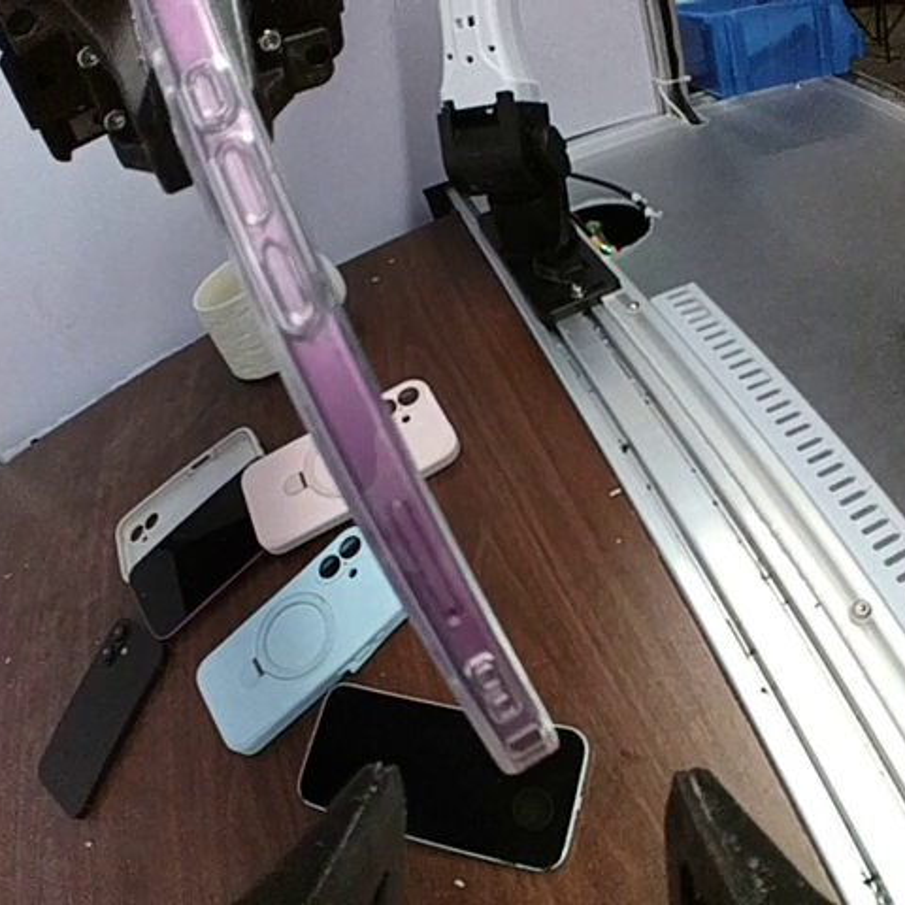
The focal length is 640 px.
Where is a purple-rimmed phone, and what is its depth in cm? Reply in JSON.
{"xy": [217, 121], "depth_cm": 6.5}
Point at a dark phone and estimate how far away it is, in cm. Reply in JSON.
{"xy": [468, 809], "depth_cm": 27.3}
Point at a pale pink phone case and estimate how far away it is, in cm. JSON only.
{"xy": [293, 494], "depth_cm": 40.8}
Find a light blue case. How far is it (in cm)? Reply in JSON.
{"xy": [321, 626], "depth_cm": 34.9}
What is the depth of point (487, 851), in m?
0.259
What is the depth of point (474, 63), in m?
0.389
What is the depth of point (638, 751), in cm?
27.5
